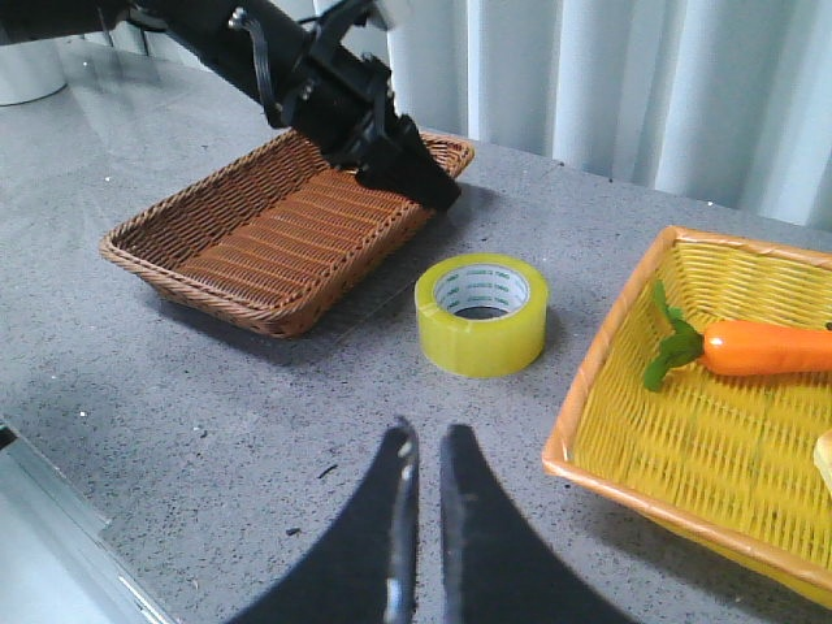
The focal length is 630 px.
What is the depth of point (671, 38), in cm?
66.6
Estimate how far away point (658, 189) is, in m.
0.74
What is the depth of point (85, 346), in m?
0.59
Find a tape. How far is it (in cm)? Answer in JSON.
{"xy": [481, 302], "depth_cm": 58.9}
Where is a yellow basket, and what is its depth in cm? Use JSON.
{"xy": [709, 454], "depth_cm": 43.0}
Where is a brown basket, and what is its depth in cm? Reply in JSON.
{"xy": [258, 246], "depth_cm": 68.2}
